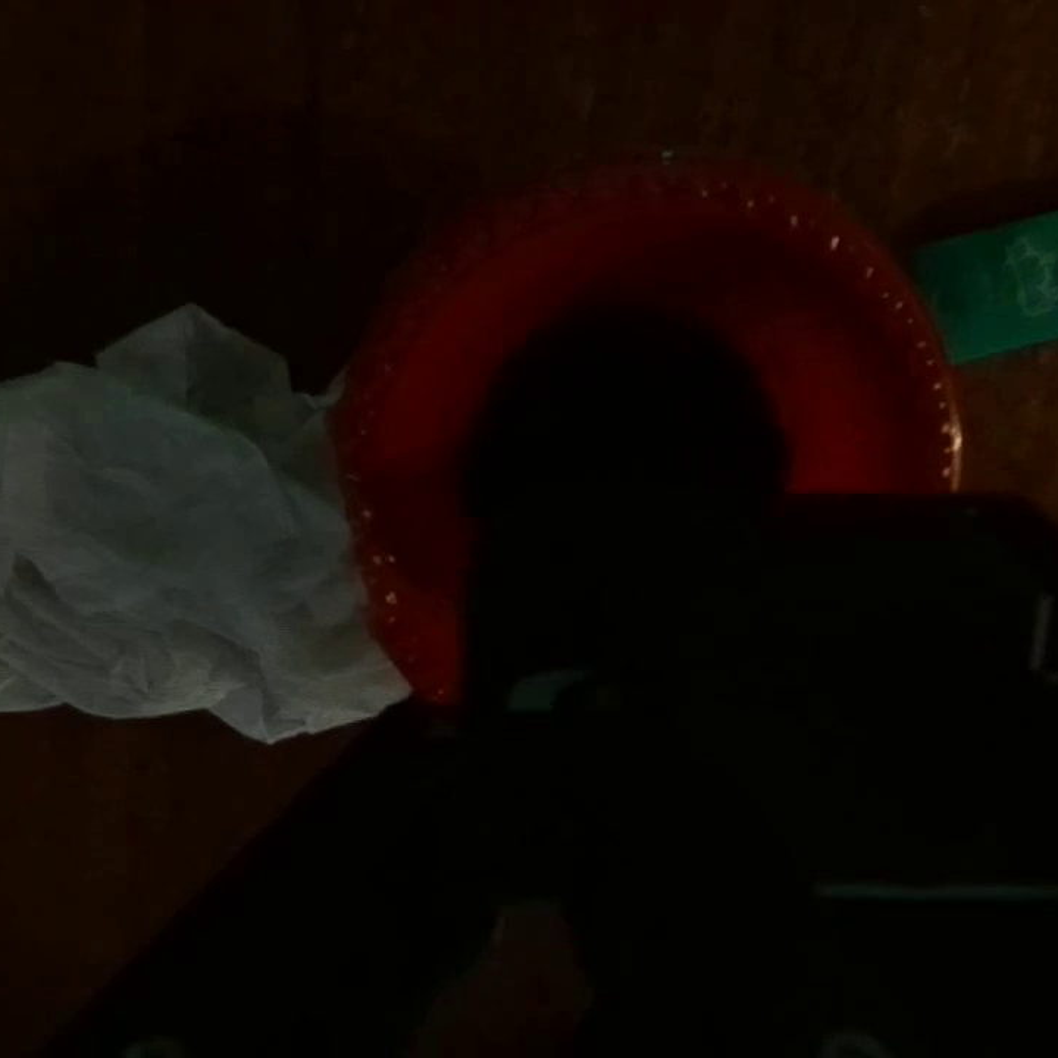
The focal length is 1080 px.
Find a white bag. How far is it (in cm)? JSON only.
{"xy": [99, 545], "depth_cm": 28.0}
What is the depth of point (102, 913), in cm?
32.5
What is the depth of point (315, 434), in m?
0.280
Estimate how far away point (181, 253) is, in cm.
27.4
